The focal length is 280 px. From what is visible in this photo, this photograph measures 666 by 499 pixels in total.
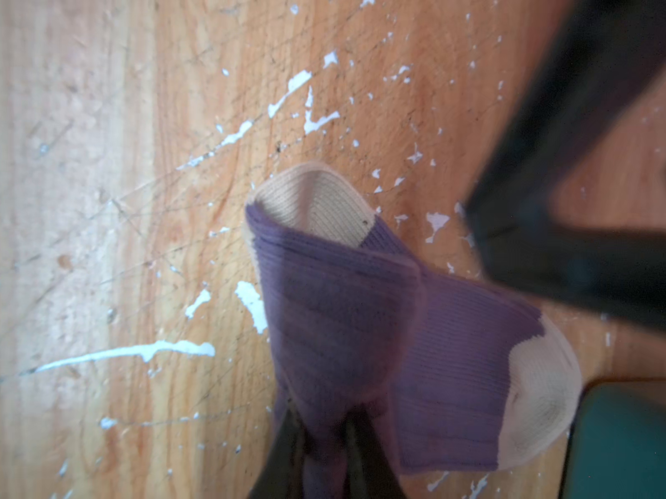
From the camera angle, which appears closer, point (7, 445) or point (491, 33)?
point (7, 445)

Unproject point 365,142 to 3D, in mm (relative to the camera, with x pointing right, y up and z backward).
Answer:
(14, 43, -120)

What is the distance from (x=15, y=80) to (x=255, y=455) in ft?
0.461

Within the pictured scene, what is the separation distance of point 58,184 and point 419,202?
0.439 feet

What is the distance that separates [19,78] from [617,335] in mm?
343

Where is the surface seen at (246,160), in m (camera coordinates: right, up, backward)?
(-0.032, 0.031, -0.101)

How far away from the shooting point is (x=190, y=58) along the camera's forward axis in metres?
0.091

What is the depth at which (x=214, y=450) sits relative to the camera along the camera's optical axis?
0.107m

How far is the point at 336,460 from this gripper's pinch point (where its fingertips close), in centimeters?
2.8

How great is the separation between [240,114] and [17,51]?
0.200 ft

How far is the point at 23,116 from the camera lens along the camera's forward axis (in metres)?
0.077

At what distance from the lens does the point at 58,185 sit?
0.081 meters

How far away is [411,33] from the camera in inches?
4.86

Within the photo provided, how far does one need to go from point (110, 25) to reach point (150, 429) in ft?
0.408

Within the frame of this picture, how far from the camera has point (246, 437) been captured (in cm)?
11.1

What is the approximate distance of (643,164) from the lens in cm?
20.8

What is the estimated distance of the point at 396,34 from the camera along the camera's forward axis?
0.396 ft

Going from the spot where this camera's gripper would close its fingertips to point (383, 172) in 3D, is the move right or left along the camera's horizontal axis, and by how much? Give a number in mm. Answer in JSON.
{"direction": "right", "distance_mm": 26}

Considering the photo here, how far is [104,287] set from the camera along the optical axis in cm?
8.8

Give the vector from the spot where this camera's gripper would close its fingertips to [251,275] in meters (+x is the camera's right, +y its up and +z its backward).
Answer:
(-0.027, 0.039, -0.010)

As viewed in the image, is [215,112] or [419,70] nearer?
[215,112]

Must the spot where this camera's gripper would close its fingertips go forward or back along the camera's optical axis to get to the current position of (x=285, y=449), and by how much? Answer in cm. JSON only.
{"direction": "back", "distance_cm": 3.1}

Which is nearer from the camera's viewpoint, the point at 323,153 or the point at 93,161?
the point at 93,161

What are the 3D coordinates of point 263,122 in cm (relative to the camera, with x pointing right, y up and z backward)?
(-2.6, 4.4, -10.2)
